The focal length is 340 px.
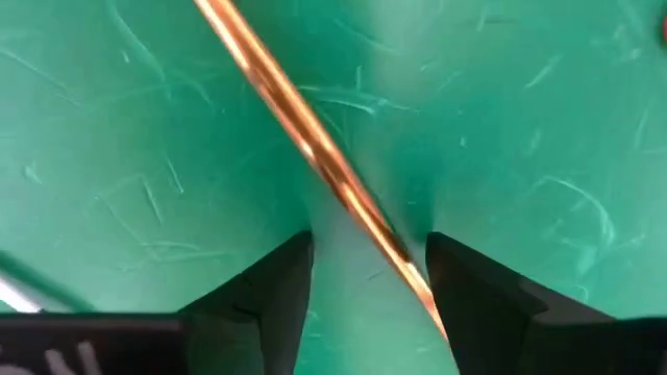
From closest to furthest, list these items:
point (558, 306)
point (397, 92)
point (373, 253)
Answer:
1. point (558, 306)
2. point (397, 92)
3. point (373, 253)

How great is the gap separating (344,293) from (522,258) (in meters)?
0.061

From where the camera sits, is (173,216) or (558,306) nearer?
(558,306)

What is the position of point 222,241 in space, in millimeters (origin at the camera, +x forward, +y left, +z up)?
(100, 34, -15)

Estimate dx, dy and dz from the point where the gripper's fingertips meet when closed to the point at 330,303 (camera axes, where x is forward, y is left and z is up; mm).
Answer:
(5, 13, -20)

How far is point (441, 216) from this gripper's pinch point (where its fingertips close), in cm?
2.4

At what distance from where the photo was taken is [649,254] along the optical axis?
119 mm

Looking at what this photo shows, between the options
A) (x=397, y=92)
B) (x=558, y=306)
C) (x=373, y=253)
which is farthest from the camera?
(x=373, y=253)

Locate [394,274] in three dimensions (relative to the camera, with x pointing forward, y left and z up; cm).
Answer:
(11.1, -1.8, -2.8)

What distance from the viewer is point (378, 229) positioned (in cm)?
10.3

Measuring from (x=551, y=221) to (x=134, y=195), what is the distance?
0.125 metres

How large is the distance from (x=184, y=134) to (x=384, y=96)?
5.1 centimetres

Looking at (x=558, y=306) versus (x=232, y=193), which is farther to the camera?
(x=232, y=193)

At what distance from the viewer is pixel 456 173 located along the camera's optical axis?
0.319 feet

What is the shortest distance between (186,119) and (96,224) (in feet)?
0.136

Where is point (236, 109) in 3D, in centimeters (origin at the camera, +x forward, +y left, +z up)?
(8.4, 2.5, 1.9)

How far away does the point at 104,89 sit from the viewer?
0.079 meters

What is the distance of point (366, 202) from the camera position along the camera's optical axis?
0.099m

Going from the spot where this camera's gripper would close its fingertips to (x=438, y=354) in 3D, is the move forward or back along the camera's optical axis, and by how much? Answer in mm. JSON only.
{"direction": "forward", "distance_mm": 22}

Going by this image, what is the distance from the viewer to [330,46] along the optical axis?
7.9 centimetres

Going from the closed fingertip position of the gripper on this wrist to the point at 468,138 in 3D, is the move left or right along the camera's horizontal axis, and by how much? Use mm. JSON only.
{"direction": "right", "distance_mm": 25}

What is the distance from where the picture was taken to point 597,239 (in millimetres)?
113

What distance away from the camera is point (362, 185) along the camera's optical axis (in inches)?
3.81

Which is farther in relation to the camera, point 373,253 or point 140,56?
point 373,253

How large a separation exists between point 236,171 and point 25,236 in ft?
0.204

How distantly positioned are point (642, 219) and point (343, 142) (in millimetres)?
104

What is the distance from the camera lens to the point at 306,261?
0.093m
